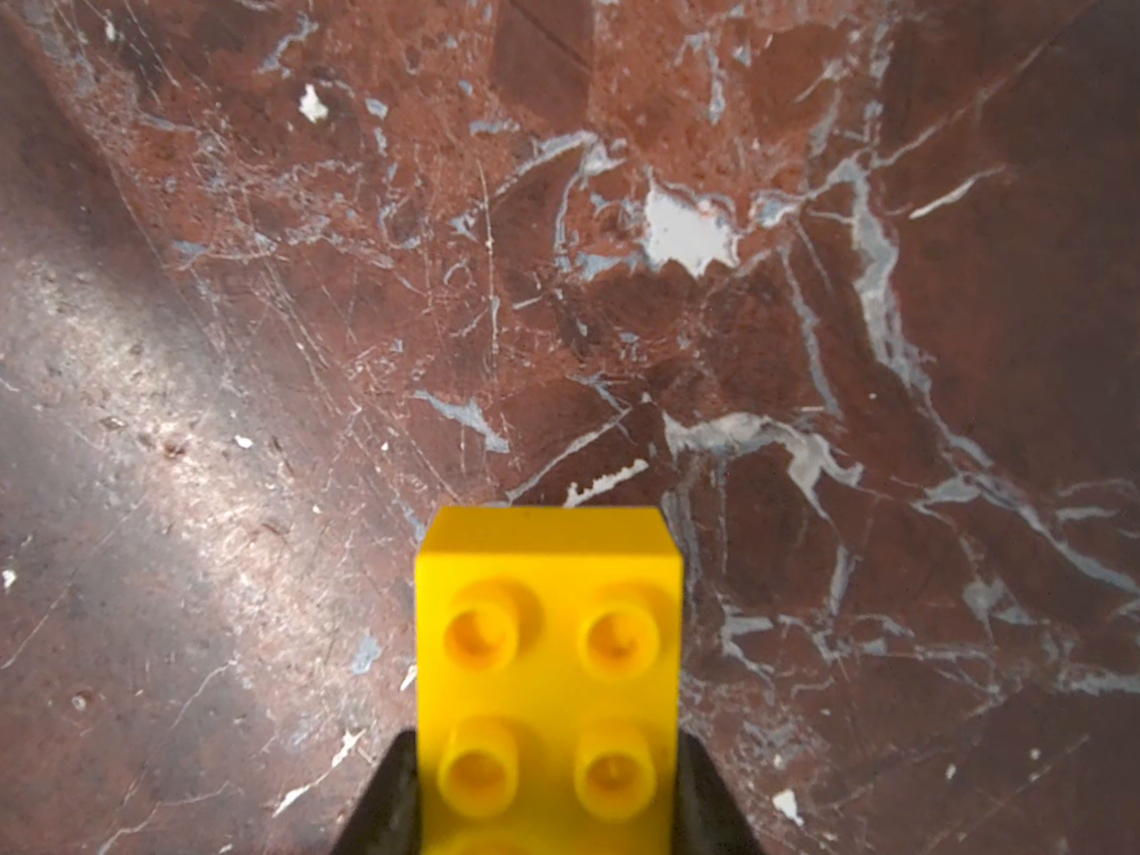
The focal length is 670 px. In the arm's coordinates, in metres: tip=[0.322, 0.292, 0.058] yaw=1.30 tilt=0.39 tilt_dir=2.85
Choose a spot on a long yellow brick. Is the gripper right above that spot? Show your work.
Long yellow brick: pixel (546, 635)
Going straight down, the gripper lands at: (546, 760)
Offset right in the image ~ 0.000 m
Offset up in the image ~ 0.023 m
Image right, in the arm's axes = (cos(yaw), sin(yaw)) = (cos(1.30), sin(1.30)) = (0.267, 0.964)
Image up, in the arm's axes = (-sin(yaw), cos(yaw)) = (-0.964, 0.267)
Move = offset right * image right + offset up * image up = 0.000 * (0.267, 0.964) + 0.023 * (-0.964, 0.267) = (-0.022, 0.006) m
Goal = tip + move = (0.322, 0.292) + (-0.022, 0.006) = (0.300, 0.298) m
Length of the move = sqrt((-0.022)**2 + 0.006**2) = 0.023 m
Lined up (within 0.02 m)? 0.023 >= 0.02, so no
